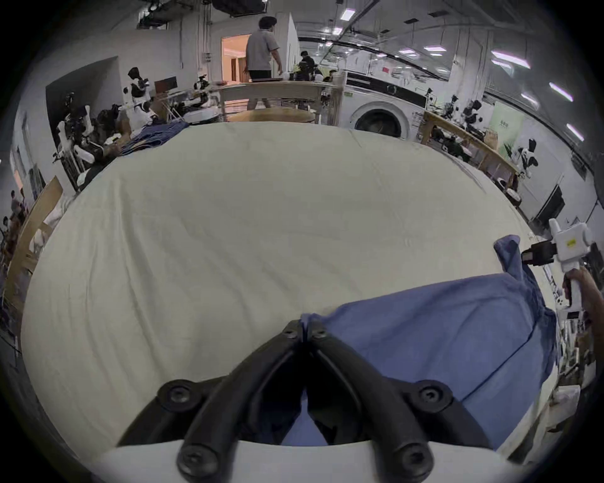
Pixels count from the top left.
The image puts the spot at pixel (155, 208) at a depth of 241 mm.
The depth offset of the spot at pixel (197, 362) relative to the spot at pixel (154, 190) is -151 mm.
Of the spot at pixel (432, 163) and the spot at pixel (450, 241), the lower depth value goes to the spot at pixel (450, 241).
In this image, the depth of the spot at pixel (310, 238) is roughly 229 mm.
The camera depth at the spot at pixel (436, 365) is 120 mm.
